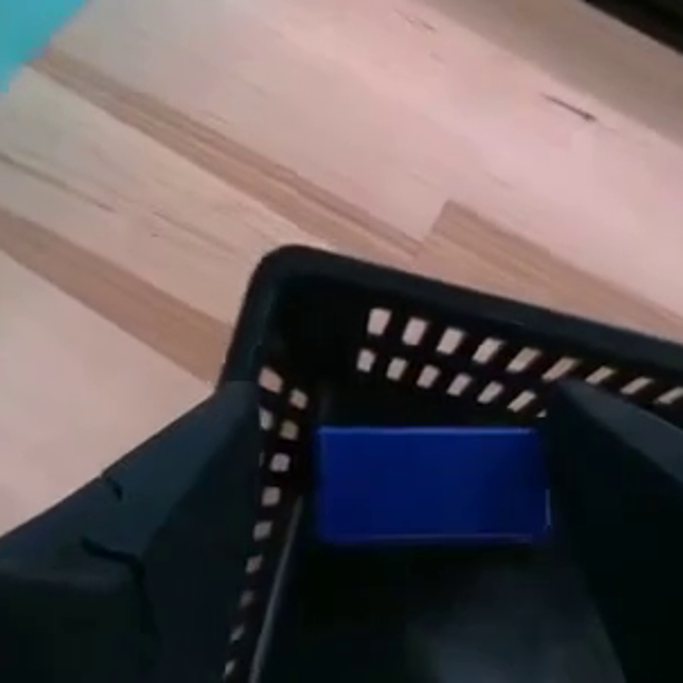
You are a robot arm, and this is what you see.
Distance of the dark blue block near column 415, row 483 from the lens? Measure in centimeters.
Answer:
Depth: 10.4 centimeters.
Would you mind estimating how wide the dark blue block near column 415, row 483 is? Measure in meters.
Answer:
About 0.015 meters.
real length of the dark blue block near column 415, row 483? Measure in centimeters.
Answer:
Estimated 3.3 centimeters.
